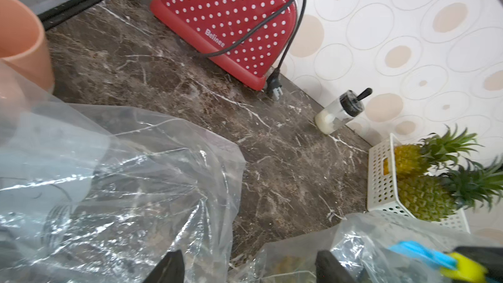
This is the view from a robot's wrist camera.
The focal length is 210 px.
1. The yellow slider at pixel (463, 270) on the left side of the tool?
No.
